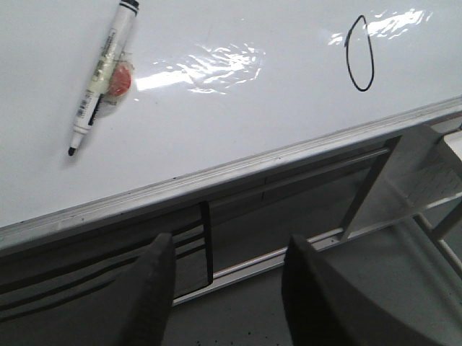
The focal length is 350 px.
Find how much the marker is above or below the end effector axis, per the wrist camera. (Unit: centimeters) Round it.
up: 3 cm

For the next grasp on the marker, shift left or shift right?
left

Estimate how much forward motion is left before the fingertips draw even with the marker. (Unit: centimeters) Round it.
19 cm

